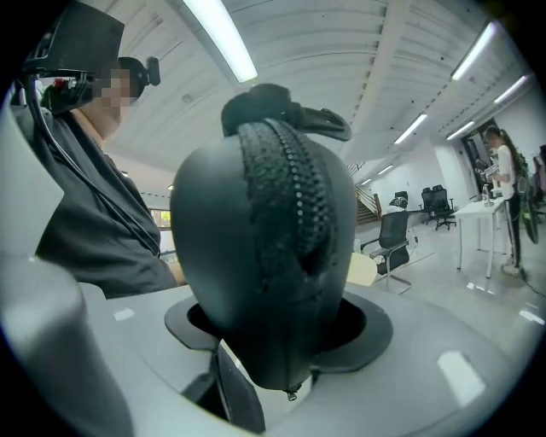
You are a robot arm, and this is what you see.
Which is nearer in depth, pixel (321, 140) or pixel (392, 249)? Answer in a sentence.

Pretty sure it's pixel (392, 249).

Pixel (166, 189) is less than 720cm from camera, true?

yes

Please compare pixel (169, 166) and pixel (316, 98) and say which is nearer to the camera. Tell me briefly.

Pixel (316, 98), by the look of it.

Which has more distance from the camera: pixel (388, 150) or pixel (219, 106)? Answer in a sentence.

Pixel (388, 150) lies farther out.

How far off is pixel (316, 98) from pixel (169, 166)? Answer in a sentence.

I get 302cm.

